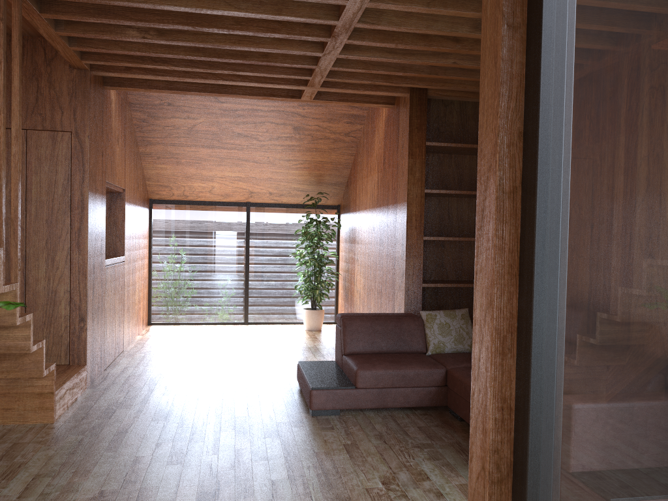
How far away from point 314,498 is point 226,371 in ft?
8.07

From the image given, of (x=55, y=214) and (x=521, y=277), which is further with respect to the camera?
(x=55, y=214)

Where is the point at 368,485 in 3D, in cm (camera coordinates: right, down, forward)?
(11, 107, 267)

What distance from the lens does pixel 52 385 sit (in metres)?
3.43

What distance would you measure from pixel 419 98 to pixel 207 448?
9.94 feet

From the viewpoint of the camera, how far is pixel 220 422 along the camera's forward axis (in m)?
3.52

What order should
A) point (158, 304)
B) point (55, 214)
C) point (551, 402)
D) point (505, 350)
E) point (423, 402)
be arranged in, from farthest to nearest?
1. point (158, 304)
2. point (55, 214)
3. point (423, 402)
4. point (505, 350)
5. point (551, 402)

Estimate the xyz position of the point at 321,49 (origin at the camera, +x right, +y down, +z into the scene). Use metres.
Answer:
(-0.14, -1.29, 3.63)

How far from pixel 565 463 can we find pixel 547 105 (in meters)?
0.68

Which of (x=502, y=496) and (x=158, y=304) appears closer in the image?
(x=502, y=496)

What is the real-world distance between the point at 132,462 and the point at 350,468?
1.09 m

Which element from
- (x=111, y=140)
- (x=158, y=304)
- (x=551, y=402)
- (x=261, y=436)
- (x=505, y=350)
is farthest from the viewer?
(x=158, y=304)

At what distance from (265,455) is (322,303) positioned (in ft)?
15.0

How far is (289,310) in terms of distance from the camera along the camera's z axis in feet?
24.6

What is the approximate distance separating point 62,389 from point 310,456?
1.70 meters

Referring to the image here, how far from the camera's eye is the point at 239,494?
8.37ft

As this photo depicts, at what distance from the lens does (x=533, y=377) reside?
1147 mm

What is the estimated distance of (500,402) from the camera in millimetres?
1201

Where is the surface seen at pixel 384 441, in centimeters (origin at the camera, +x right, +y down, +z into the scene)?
(23, 106, 324)

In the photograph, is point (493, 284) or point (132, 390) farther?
point (132, 390)

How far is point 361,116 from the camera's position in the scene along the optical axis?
6.10 m

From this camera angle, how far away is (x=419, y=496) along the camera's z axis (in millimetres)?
2566

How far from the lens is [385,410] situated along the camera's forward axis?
383 cm
